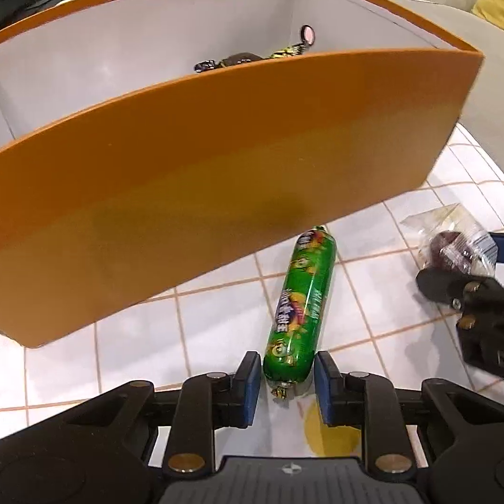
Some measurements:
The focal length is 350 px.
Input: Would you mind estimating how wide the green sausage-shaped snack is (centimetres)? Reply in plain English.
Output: That'd be about 2.1cm.
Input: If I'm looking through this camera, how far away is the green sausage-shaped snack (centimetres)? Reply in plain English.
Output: The camera is 14.8cm from the green sausage-shaped snack.
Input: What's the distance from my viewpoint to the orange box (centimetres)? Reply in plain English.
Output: Roughly 9.8cm.
